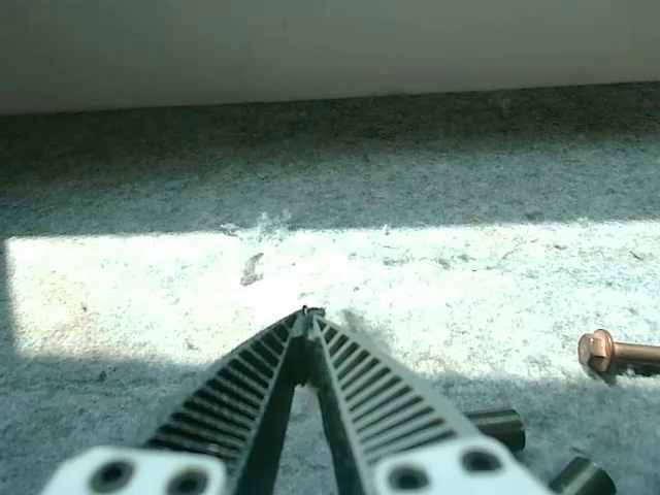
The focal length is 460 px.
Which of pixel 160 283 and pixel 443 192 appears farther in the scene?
pixel 443 192

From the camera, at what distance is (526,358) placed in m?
0.234

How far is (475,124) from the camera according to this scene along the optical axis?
0.392 metres

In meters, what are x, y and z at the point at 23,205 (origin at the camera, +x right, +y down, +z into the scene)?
(-0.234, -0.031, 0.356)

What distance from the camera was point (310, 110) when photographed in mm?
429

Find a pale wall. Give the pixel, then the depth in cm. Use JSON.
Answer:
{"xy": [330, 46], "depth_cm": 41.1}

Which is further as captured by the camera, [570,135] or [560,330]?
[570,135]

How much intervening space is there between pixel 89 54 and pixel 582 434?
0.472 m

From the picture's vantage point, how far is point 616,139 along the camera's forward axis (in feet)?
1.184

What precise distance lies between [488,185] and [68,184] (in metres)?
0.324

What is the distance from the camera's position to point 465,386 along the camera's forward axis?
0.741 ft

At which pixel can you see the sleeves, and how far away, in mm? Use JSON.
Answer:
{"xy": [495, 425], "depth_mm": 197}

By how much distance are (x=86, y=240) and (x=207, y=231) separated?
85 mm

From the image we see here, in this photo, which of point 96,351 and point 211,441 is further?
point 96,351

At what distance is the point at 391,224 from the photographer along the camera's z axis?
1.023 feet

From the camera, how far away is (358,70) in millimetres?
425

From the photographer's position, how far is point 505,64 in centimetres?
41.6

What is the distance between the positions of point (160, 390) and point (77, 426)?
4.0 centimetres

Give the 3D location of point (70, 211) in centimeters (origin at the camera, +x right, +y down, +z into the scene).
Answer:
(-19.2, -2.6, 34.7)
